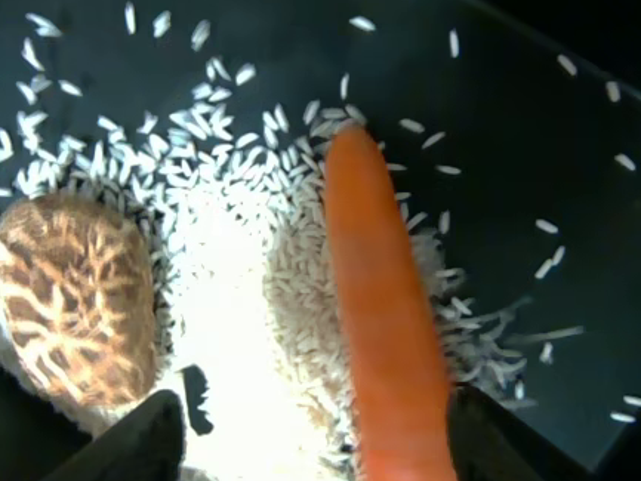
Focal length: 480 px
Seen from the camera, the spot at x=601, y=95 lies at a depth of 131 mm.
In the depth comparison of the spot at x=83, y=431 and the spot at x=111, y=350, the closer one is the spot at x=111, y=350.
The depth at the spot at x=233, y=181 is 141 mm.
The camera sees the spot at x=393, y=52 at a depth of 135 mm.
The camera sees the spot at x=65, y=329 at a depth of 126 mm.
Along the camera's viewing axis, the spot at x=523, y=247 is 138 mm out.
